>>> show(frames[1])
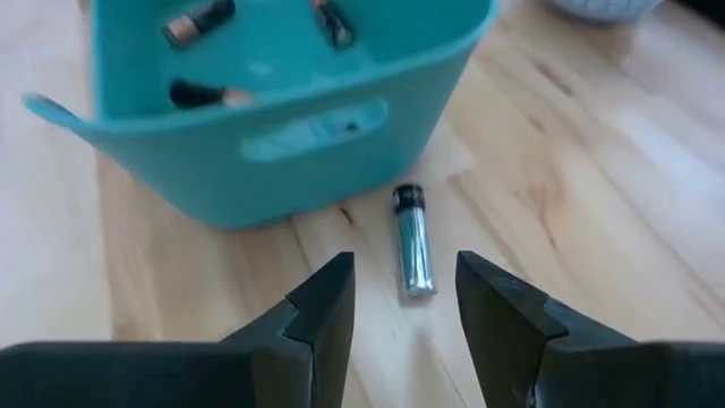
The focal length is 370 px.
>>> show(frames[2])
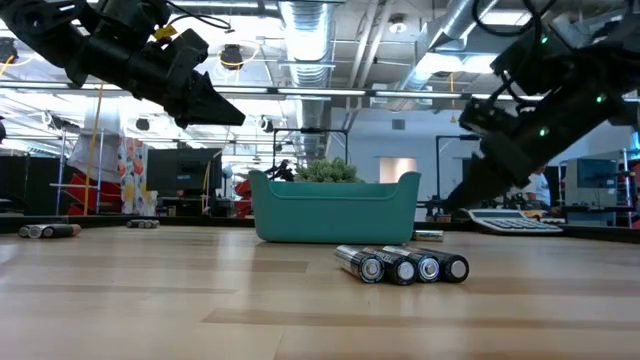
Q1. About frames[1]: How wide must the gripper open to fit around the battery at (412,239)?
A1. 12 mm

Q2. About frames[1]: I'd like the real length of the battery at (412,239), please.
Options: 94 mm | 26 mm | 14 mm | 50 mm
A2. 50 mm

